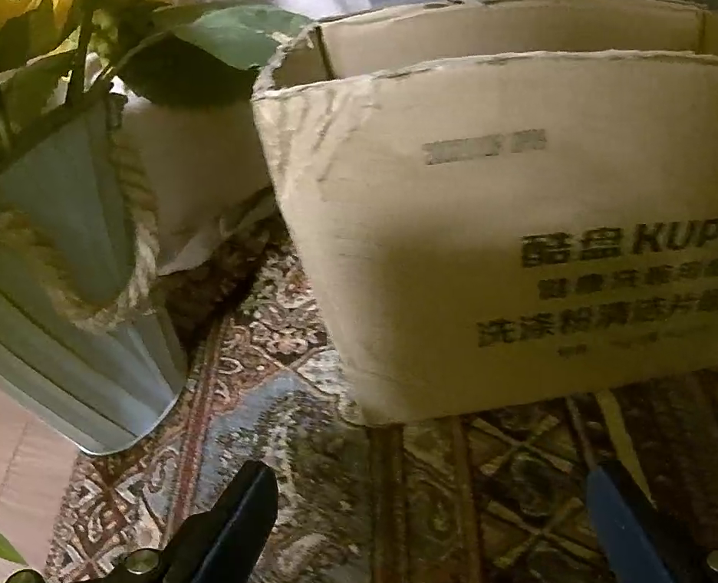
Operator: Which is the more faraway one, the spot at (245, 120) or the spot at (74, 176)?
Robot: spot at (245, 120)
Operator: Which is the more faraway one, the spot at (455, 543) or the spot at (446, 427)?
Robot: spot at (446, 427)
Operator: Which is the more faraway one, the spot at (653, 287) or the spot at (348, 488)?
Robot: spot at (348, 488)
Operator: Find the depth of the spot at (337, 277). Answer in cm. Leave out the unit.
Robot: 14.2
Operator: Can you measure the spot at (74, 176) to the spot at (245, 120)? Answer in cm. Leave out the unit.
Robot: 14.7
Operator: What is the distance between the spot at (446, 427) and the spot at (455, 543), measured point to point? Answer in cm. Leave out the unit.
Robot: 5.3
